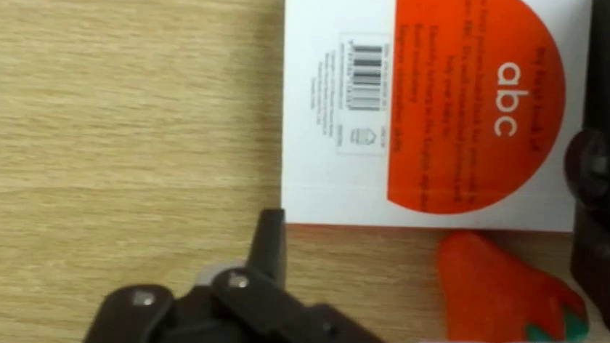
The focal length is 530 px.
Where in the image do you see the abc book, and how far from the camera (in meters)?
(441, 89), 0.173 meters

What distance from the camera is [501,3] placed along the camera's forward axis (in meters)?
0.169

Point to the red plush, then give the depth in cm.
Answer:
(494, 296), 15.8 cm

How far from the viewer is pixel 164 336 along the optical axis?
0.103m

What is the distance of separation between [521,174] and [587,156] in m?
0.027

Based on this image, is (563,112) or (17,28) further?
(17,28)

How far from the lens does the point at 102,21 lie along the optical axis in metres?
0.195

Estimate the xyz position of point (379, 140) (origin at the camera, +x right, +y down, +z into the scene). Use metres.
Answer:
(0.025, -0.010, 0.177)

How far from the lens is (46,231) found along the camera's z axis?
0.651 ft

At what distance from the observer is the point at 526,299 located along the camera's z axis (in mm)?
156

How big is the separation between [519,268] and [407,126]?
0.058m

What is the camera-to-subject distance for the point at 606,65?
0.533 feet

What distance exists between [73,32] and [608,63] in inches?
7.13

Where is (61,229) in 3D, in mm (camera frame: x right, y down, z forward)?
(-88, 21, 198)

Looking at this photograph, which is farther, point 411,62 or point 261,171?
point 261,171

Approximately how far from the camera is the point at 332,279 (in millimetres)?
195

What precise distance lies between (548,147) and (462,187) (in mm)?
31

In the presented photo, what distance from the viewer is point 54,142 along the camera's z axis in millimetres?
197
